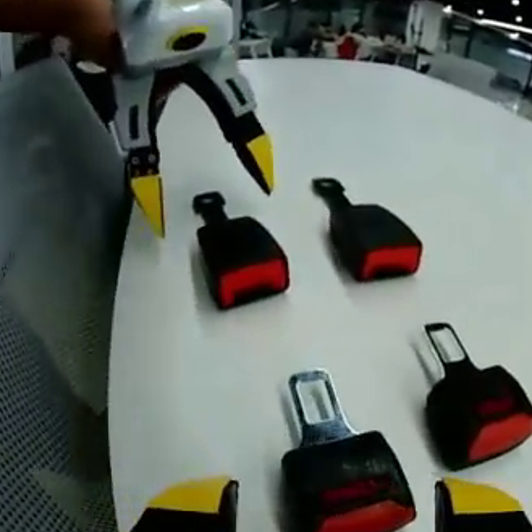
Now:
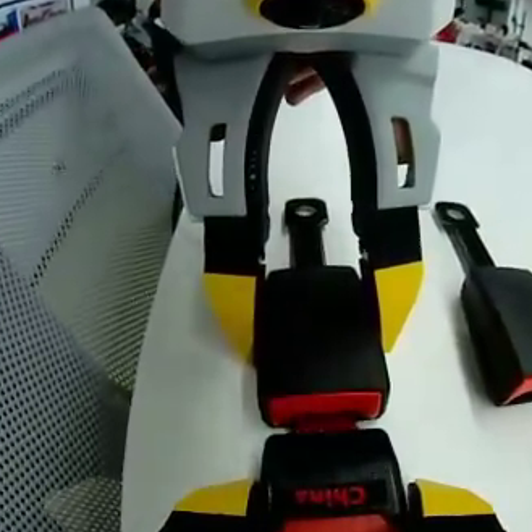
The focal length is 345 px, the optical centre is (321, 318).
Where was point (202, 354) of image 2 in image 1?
[157, 286]
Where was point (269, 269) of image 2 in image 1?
[196, 234]
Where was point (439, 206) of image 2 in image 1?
[314, 181]
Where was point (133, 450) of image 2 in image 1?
[114, 349]
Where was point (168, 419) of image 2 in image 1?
[138, 325]
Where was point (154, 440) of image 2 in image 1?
[129, 339]
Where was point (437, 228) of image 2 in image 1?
[313, 194]
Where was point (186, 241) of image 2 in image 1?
[135, 227]
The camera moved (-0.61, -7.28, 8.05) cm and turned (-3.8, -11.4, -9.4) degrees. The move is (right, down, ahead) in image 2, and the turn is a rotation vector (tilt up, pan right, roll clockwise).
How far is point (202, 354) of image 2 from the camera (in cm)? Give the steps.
Match in image 1: (157, 286)
Lens distortion: too large to triangulate
Depth ≈ 16.5 cm
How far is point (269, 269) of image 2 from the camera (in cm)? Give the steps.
Match in image 1: (196, 234)
Lens distortion: too large to triangulate
Depth ≈ 20.1 cm
